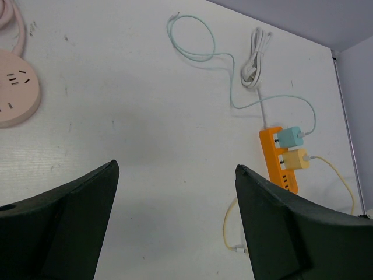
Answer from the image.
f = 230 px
Hey, how wide's the teal adapter at column 288, row 137? No need to be exact.
Answer: 5 cm
Can you measure the yellow adapter at column 296, row 159 to the teal adapter at column 288, row 137? No need to be exact.
Answer: 5 cm
